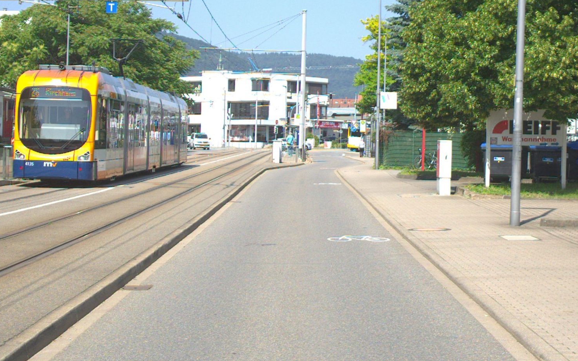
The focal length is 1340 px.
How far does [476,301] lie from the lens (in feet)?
41.1

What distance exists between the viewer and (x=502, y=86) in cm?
3507

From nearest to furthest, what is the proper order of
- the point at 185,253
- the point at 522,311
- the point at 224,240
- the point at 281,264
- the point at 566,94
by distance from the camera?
the point at 522,311, the point at 281,264, the point at 185,253, the point at 224,240, the point at 566,94

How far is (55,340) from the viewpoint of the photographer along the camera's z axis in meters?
9.83

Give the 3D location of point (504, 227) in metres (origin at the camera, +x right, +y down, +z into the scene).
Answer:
(3.62, 0.78, 22.44)

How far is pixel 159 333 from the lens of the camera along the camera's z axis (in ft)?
34.1

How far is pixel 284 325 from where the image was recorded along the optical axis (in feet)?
35.5

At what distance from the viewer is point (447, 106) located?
1855 inches

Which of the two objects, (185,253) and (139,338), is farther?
(185,253)

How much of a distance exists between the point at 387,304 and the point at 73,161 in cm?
2524

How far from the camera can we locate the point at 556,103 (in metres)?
33.9

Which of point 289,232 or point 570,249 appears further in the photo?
point 289,232

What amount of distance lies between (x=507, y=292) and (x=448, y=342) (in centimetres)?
322

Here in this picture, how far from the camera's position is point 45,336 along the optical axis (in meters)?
9.53

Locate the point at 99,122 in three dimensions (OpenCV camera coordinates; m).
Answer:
(-5.38, -1.64, 37.87)

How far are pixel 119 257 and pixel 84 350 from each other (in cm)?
598

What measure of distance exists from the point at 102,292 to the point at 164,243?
5.67 meters

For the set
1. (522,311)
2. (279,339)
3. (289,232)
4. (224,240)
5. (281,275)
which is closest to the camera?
(279,339)

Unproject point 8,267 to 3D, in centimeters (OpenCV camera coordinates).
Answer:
(-293, 91, 1398)

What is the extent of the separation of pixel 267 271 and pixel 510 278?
2855 millimetres

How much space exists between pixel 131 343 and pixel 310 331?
144 cm

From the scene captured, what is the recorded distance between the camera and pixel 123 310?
1187 cm
